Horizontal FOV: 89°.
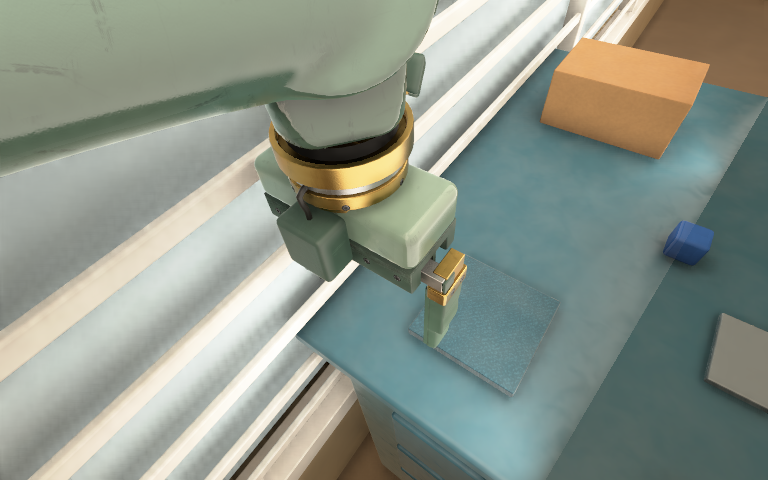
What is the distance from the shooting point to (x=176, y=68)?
9.6cm

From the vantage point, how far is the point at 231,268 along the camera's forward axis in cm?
33.8

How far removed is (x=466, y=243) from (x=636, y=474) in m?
0.277

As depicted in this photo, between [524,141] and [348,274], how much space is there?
362 millimetres

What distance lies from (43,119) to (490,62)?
1.786 ft

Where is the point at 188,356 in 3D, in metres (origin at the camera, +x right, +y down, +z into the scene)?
(-0.149, 0.089, 0.298)

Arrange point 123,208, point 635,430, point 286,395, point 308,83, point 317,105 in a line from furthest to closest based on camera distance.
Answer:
point 286,395, point 635,430, point 123,208, point 317,105, point 308,83

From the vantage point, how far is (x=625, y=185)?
0.541 m

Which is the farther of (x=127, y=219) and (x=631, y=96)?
(x=631, y=96)

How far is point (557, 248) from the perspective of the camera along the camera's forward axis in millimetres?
481

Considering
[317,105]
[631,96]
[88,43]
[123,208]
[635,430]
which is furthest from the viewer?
[631,96]

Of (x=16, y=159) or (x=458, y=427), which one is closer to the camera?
(x=16, y=159)

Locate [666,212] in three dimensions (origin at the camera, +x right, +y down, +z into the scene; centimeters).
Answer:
(36.6, -3.6, 50.6)

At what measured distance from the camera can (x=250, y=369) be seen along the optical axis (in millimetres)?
380

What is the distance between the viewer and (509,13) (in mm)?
590

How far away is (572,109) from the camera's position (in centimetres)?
59.4

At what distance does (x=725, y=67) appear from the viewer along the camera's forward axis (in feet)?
7.517

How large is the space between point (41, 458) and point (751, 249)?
71.2 cm

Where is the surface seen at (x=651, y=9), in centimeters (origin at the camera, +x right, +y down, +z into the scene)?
(170.2, -146.7, 248.5)

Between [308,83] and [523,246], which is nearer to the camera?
[308,83]

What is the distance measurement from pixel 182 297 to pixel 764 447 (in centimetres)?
50.6

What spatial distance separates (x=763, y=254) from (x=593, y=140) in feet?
0.839

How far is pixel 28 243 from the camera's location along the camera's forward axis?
8.10 inches
